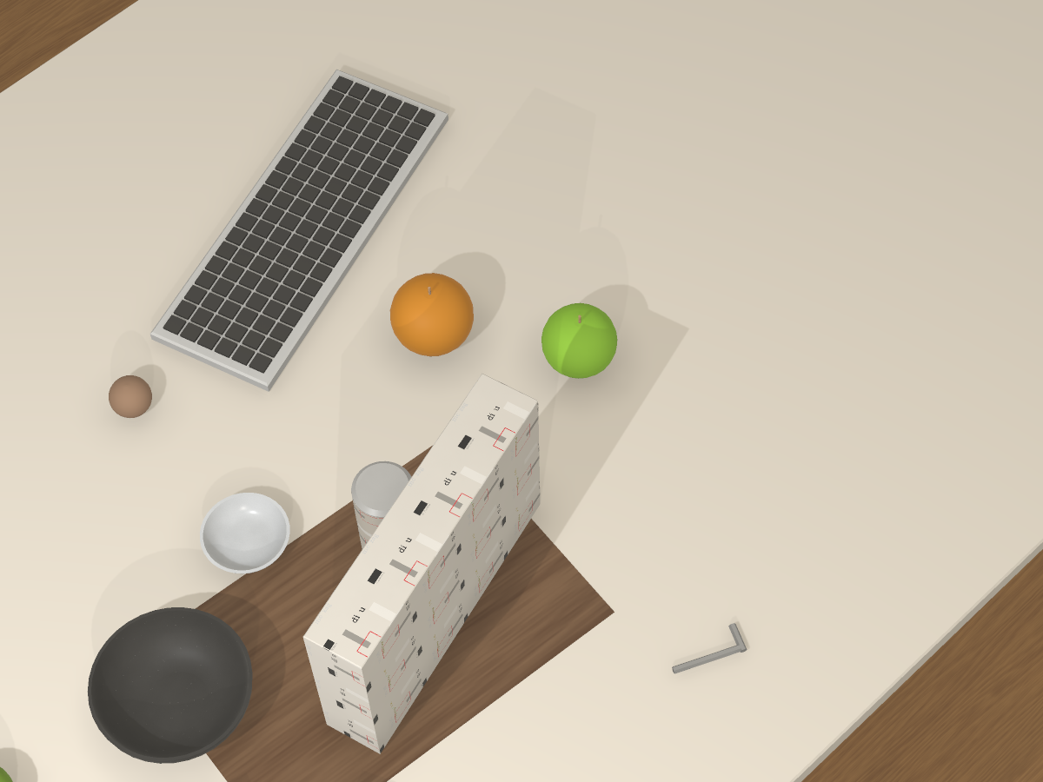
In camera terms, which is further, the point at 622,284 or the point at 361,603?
the point at 622,284

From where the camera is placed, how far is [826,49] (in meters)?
2.124

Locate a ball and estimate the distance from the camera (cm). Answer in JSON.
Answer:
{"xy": [129, 396], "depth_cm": 188.5}

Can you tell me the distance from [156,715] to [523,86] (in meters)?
0.754

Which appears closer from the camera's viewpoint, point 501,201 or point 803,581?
point 803,581

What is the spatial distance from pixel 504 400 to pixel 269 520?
283 mm

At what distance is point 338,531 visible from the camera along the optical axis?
72.91 inches

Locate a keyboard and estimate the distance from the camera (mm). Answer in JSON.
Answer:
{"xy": [300, 230], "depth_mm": 1999}

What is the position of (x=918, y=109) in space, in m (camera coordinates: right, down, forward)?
(0.403, -0.286, 2.083)

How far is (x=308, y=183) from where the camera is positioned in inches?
79.98

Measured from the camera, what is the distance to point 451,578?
170.1 centimetres

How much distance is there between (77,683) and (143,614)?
89 mm

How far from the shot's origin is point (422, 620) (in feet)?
5.509

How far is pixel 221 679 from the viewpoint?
69.85 inches

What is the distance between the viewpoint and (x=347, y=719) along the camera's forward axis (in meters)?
1.714

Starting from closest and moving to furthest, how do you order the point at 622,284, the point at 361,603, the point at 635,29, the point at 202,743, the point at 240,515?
the point at 361,603 → the point at 202,743 → the point at 240,515 → the point at 622,284 → the point at 635,29

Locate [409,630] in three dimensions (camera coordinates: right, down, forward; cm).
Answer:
(-9.0, 19.3, 165.7)

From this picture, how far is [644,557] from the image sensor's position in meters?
1.834

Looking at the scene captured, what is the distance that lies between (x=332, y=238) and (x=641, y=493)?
1.318 feet
